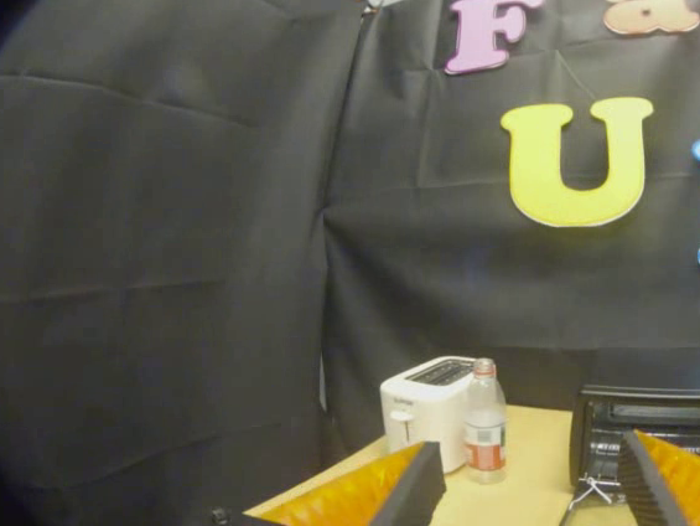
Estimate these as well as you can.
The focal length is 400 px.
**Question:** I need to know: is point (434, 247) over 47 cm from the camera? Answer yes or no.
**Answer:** yes

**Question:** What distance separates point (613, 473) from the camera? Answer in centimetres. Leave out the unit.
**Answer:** 39.1

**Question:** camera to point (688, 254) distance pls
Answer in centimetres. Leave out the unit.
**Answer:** 56.5

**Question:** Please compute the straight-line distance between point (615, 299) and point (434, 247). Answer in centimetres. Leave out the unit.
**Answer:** 44.7

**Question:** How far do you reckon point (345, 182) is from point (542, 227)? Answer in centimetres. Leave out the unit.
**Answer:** 59.4

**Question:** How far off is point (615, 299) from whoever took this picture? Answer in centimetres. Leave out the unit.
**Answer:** 66.7

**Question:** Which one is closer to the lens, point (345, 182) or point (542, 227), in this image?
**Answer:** point (542, 227)

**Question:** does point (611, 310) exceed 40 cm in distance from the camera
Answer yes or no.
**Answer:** yes

